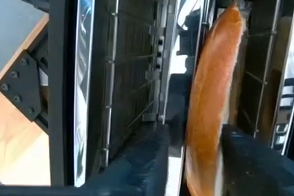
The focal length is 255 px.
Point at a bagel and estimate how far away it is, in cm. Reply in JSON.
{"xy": [211, 102], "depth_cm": 9.4}
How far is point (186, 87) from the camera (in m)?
0.11
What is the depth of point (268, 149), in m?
0.08
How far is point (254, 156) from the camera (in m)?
0.07
